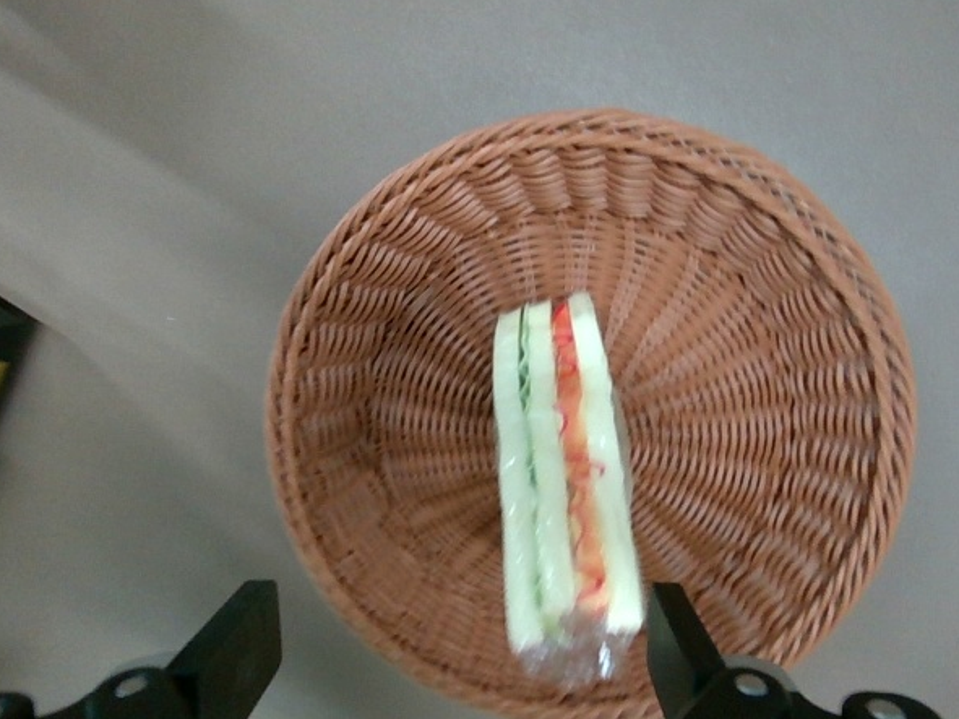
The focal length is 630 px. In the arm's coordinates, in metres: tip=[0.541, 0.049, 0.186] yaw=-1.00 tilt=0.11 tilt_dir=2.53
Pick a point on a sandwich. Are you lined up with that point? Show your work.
Sandwich: at (565, 479)
Going straight down, the gripper lands at: (508, 472)
Offset right in the image ≈ 0.022 m
Offset up in the image ≈ 0.000 m
Image right, in the arm's axes = (cos(yaw), sin(yaw)) = (cos(-1.00), sin(-1.00)) = (0.540, -0.841)
Image up, in the arm's axes = (-sin(yaw), cos(yaw)) = (0.841, 0.540)
Move = offset right · image right + offset up · image up = 0.022 · (0.540, -0.841) + 0.000 · (0.841, 0.540) = (0.012, -0.019) m
Goal = tip + move = (0.541, 0.049) + (0.012, -0.019) = (0.553, 0.030) m
Length of the move = √(0.012² + (-0.019)²) = 0.022 m
Lined up (within 0.02 m)? 0.022 ≥ 0.02, so no
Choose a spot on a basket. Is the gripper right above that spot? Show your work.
Basket: at (399, 283)
Going straight down, the gripper lands at: (508, 472)
Offset right in the image ≈ -0.061 m
Offset up in the image ≈ 0.072 m
Image right, in the arm's axes = (cos(yaw), sin(yaw)) = (cos(-1.00), sin(-1.00)) = (0.540, -0.841)
Image up, in the arm's axes = (-sin(yaw), cos(yaw)) = (0.841, 0.540)
Move = offset right · image right + offset up · image up = -0.061 · (0.540, -0.841) + 0.072 · (0.841, 0.540) = (0.028, 0.090) m
Goal = tip + move = (0.541, 0.049) + (0.028, 0.090) = (0.569, 0.139) m
Length of the move = √(0.028² + 0.090²) = 0.094 m
Lined up (within 0.02 m)? 0.094 ≥ 0.02, so no
